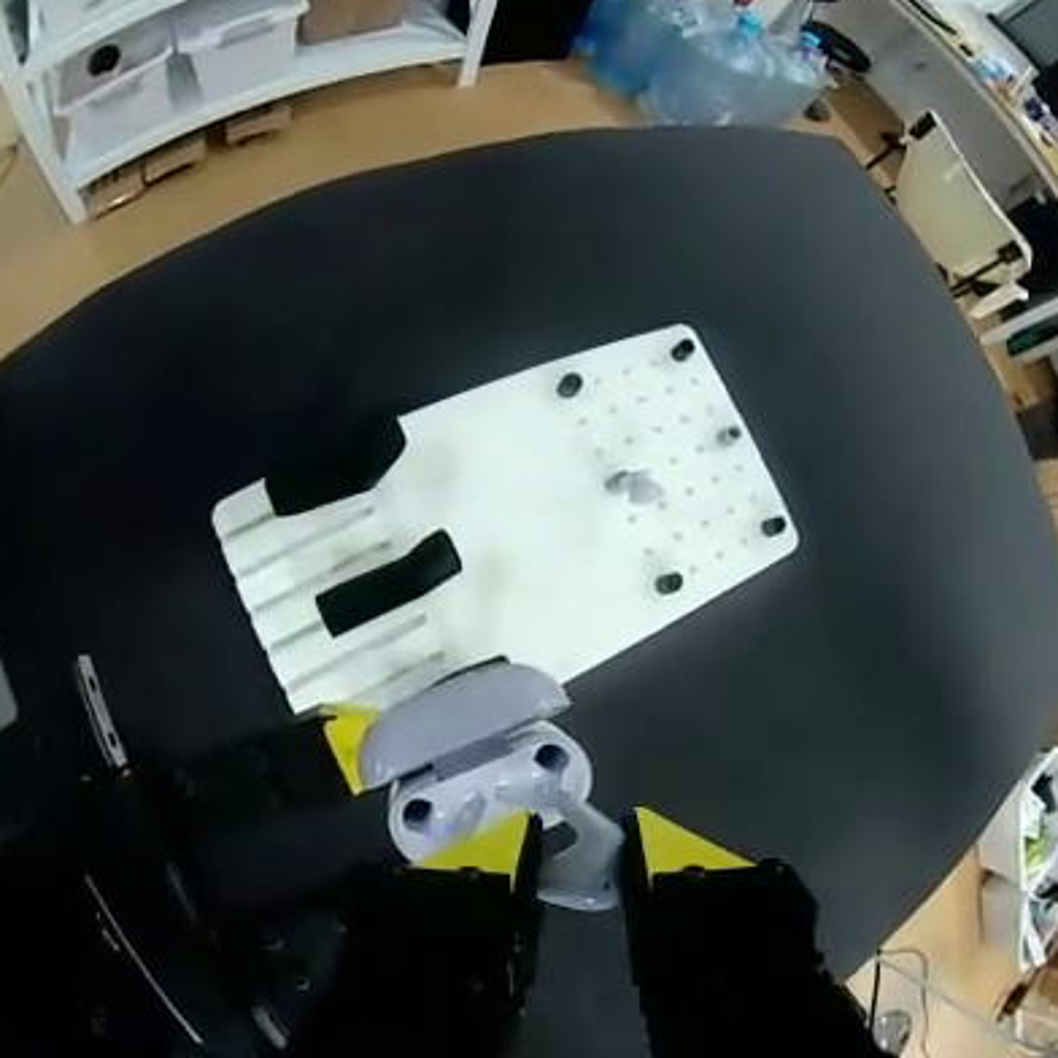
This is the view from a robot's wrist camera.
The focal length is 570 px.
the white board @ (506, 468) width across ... 0.157 m
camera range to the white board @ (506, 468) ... 0.282 m
